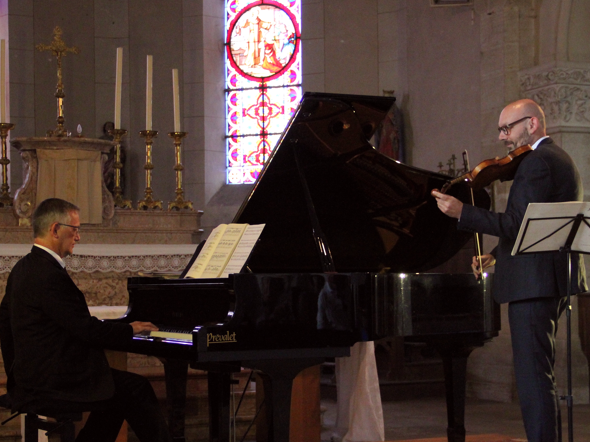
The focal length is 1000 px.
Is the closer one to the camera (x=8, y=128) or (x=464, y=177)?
(x=464, y=177)

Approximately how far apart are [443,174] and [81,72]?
26.0 feet

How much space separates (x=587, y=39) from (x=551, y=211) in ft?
17.5

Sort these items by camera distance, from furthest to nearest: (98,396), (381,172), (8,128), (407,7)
1. (407,7)
2. (8,128)
3. (381,172)
4. (98,396)

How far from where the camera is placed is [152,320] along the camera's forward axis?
4664 mm

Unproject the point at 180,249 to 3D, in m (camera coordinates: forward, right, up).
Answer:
(7.10, -0.81, -0.20)

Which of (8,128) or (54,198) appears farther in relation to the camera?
(8,128)

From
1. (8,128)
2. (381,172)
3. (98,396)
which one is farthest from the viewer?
(8,128)

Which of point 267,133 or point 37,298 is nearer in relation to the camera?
point 37,298

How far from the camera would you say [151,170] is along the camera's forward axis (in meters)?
7.64

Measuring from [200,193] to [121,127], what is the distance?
125cm

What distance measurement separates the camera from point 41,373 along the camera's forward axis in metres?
4.02

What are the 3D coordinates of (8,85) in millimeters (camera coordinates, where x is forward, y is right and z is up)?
(11552, -3305, 1564)

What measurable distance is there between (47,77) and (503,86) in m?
5.57

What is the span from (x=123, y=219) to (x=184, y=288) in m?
3.14

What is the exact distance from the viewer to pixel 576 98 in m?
8.56

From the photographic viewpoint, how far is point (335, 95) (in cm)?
472

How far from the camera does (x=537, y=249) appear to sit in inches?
153

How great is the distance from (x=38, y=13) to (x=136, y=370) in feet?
20.5

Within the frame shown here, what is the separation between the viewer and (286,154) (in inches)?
190

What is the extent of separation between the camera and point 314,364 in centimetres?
411

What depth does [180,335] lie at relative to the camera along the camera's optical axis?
166 inches

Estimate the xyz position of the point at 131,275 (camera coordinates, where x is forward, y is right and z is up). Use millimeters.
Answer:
(7095, -1163, -390)
